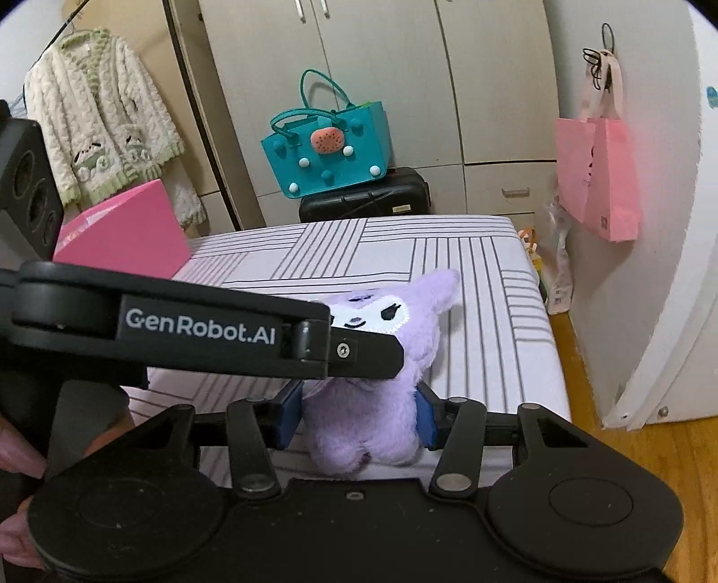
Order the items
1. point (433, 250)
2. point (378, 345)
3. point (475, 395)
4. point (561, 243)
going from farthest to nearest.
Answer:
point (561, 243) > point (433, 250) > point (475, 395) > point (378, 345)

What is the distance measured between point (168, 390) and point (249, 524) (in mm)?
186

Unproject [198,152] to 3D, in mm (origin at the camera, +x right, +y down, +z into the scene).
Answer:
(-586, -593, 1052)

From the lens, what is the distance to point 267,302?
0.221ft

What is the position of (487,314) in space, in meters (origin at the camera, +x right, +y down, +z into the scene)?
(0.083, 0.002, 0.199)

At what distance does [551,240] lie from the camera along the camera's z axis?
34.93 inches

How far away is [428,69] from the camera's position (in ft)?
2.439

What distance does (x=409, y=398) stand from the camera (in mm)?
129

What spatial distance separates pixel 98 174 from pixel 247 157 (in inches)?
19.36

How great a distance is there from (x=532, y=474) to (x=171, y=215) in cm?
40.1

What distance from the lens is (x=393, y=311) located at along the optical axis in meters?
0.154

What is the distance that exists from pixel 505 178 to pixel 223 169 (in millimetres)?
997

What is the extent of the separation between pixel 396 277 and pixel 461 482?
7.83 inches

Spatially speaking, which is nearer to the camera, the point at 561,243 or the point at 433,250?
the point at 433,250

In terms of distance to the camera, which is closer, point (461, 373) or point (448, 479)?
point (448, 479)

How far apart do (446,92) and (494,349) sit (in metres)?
0.903

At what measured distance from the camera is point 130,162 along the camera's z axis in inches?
32.08

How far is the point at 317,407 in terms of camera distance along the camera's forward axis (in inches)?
5.21

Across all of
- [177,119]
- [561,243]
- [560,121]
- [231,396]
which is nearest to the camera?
[231,396]

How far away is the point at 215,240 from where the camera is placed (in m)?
0.398

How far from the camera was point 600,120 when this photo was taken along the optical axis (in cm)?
45.4

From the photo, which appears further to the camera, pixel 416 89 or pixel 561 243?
pixel 561 243

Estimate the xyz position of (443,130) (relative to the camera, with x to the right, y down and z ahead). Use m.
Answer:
(0.259, -0.530, 0.857)
